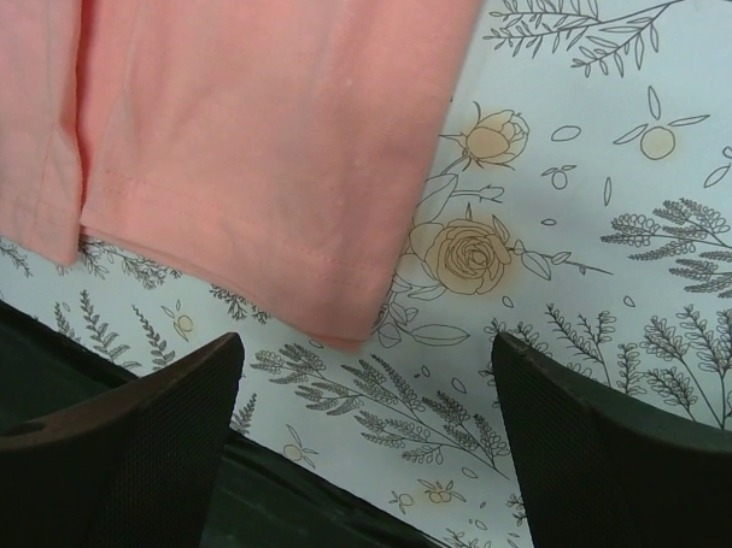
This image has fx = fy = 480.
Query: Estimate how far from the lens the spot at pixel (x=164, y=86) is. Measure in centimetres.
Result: 18.1 centimetres
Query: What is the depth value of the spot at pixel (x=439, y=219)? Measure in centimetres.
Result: 16.2 centimetres
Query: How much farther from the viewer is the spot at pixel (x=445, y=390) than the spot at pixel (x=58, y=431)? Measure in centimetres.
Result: 10.3 centimetres
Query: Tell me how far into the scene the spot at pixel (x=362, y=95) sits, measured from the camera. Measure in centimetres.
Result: 15.9 centimetres
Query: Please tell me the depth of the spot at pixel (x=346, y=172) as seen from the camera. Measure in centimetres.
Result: 16.7 centimetres
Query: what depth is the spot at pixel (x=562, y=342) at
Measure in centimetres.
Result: 15.8 centimetres
